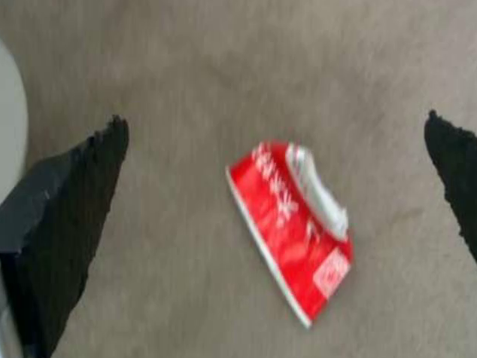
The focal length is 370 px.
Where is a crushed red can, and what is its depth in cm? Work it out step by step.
Position in the image: (293, 214)
Edge pixels: (259, 249), (338, 205)
Size in the image = √((338 − 259)² + (249 − 205)²) = 90 px
True size ≈ 9.6 cm
Depth = focal length × true size / size in the image = 370 × 9.6 / 90 = 39.5 cm
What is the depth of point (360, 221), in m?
0.433
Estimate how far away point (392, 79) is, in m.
0.493
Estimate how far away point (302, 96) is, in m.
0.491
